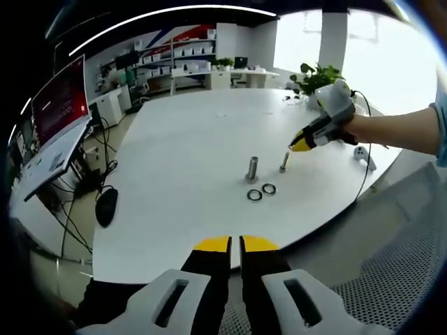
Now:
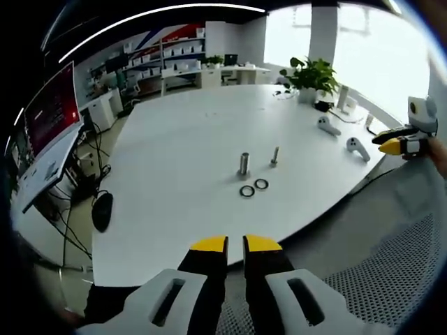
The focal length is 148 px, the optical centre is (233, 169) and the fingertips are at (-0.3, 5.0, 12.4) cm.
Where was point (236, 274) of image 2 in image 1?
[239, 275]
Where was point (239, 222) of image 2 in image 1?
[245, 225]
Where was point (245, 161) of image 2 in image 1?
[254, 165]
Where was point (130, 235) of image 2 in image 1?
[134, 232]
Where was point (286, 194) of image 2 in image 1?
[293, 200]
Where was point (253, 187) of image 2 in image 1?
[260, 191]
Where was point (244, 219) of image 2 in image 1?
[250, 222]
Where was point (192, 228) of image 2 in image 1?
[197, 229]
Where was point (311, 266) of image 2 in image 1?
[313, 272]
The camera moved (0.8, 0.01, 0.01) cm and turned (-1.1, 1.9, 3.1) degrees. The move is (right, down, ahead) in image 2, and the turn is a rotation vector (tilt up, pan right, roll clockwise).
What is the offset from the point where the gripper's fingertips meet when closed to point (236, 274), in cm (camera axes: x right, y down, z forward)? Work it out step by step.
Match in image 1: (239, 275)
Lens distortion: too large to triangulate
Estimated depth ≈ 20.7 cm
Right of the camera ≈ 0.6 cm
Down from the camera ≈ 18.1 cm
From the fingertips = (right, down, depth) - fingertips = (0.6, 18.1, 20.7) - (-0.3, 5.0, 12.4) = (0.9, 13.1, 8.3) cm
Would the fingertips close on that exact spot? no
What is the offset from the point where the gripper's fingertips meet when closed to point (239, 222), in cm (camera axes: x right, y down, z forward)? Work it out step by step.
Match in image 1: (245, 225)
Lens distortion: small
With the camera's turn undone = (245, 225) rotated by (1.1, -1.9, -3.1) degrees = (243, 221)
Parallax in x = 243 - 239 = 4 px, too small to triangulate
Estimated depth ≈ 27.9 cm
Right of the camera ≈ 1.4 cm
Down from the camera ≈ 10.6 cm
From the fingertips = (right, down, depth) - fingertips = (1.4, 10.6, 27.9) - (-0.3, 5.0, 12.4) = (1.7, 5.6, 15.5) cm
Would the fingertips close on that exact spot? no
